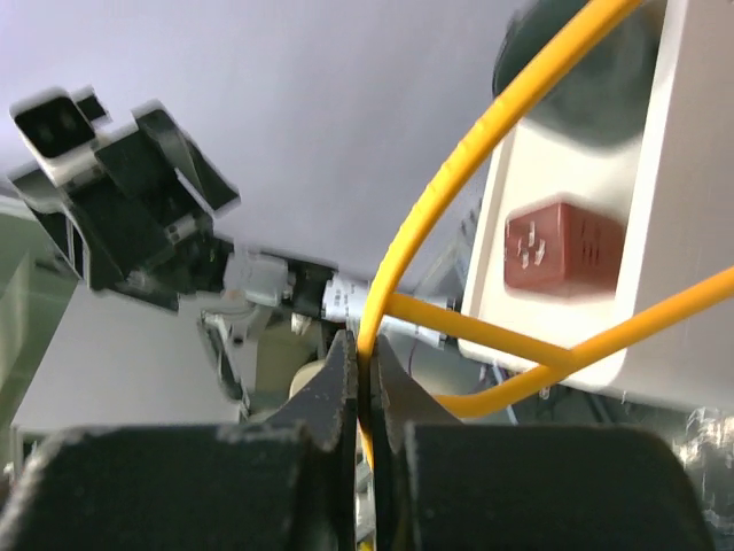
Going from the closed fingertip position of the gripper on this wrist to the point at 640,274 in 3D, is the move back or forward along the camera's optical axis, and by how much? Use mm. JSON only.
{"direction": "forward", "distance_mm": 98}

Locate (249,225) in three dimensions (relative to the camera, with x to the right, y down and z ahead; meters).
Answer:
(-0.232, -0.104, 0.855)

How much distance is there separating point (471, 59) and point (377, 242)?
385mm

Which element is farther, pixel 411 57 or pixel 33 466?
pixel 411 57

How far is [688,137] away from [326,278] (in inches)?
19.16

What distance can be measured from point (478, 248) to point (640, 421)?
0.287 meters

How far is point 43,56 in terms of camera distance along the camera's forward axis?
0.604m

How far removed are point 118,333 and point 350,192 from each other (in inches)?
77.90

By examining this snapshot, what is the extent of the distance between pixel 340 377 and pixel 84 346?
99.48 inches

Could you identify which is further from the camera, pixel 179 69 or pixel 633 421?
pixel 179 69

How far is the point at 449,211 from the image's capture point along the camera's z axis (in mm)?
889

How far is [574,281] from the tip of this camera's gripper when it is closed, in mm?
178

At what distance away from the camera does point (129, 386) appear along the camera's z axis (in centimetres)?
217.5

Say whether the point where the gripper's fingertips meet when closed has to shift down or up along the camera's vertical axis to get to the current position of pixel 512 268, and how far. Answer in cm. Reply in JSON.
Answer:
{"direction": "up", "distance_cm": 2.8}

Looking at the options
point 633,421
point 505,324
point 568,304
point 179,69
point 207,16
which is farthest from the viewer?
point 179,69

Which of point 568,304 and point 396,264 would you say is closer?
point 396,264

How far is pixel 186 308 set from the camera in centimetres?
251.7

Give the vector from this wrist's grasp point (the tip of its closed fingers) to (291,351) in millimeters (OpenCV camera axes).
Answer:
(-608, 527, 3293)

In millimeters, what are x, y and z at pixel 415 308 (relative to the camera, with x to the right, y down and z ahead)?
(12, 7, 119)

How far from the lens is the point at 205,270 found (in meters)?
0.475

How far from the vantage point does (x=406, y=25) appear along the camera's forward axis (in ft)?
2.055

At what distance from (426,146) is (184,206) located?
0.517 meters

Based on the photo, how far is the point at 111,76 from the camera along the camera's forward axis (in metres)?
0.633

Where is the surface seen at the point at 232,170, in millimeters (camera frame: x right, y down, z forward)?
(-237, -187, 764)

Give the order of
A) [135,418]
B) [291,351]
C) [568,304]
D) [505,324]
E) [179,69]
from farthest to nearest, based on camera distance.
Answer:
[291,351] → [135,418] → [179,69] → [505,324] → [568,304]

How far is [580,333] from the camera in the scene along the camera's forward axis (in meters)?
0.316

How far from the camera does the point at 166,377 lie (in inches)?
89.62
